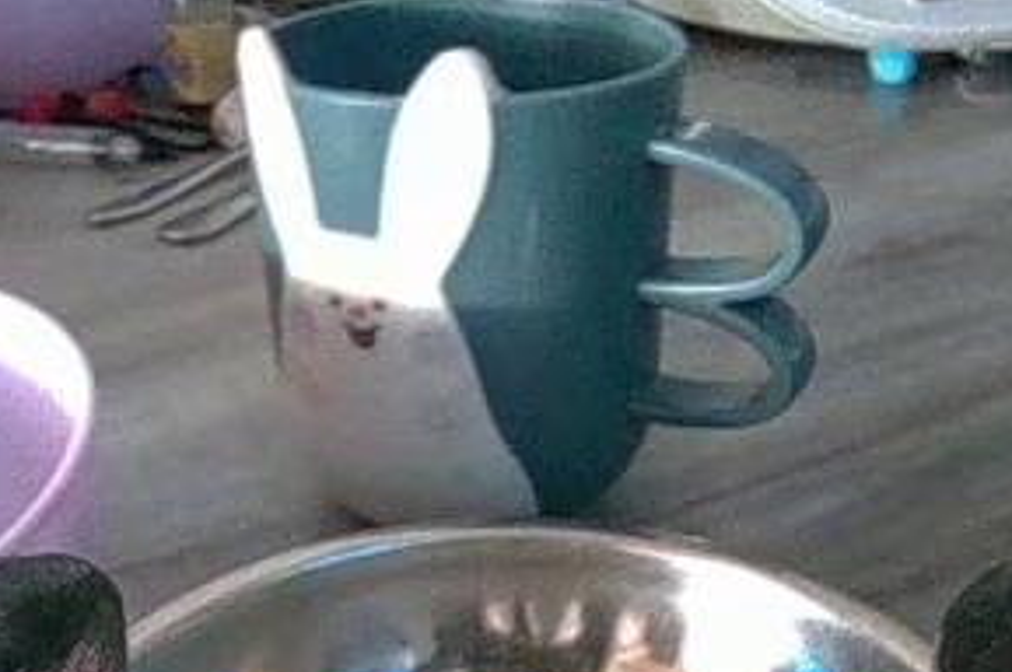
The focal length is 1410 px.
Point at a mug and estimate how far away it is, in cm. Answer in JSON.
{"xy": [467, 152], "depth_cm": 22.6}
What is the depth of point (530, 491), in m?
0.26
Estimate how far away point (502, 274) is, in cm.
23.8
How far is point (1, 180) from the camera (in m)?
0.48
